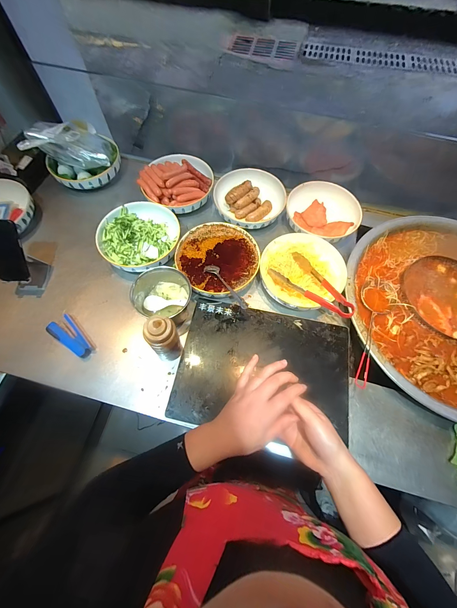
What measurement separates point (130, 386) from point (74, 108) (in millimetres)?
1196

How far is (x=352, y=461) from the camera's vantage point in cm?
35.2

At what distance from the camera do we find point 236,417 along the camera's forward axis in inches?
14.60

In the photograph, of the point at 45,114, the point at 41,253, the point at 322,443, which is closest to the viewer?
the point at 322,443

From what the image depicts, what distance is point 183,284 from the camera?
2.276 feet

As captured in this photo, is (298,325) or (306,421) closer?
(306,421)

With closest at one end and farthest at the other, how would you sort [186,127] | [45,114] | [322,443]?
[322,443] < [45,114] < [186,127]

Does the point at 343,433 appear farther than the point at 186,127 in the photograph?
No

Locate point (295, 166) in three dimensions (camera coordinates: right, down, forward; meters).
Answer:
(0.233, -0.485, 0.898)

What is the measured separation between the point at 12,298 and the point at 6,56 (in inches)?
31.41

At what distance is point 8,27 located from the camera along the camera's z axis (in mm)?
779

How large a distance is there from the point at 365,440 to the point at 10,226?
939 millimetres

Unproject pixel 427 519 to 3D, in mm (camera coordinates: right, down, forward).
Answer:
(552, 599, 739)

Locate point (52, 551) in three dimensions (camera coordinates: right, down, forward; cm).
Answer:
(-22.4, 31.3, 33.2)

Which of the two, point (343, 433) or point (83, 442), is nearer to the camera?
point (343, 433)

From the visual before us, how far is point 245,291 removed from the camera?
2.404ft

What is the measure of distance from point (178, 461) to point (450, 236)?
3.129 ft

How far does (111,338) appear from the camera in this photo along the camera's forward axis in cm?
66.1

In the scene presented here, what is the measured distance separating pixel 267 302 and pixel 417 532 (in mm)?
799

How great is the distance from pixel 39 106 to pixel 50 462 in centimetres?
126.0

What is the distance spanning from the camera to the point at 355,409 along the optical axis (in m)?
0.603

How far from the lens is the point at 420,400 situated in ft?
1.828

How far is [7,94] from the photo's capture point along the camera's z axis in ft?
2.752
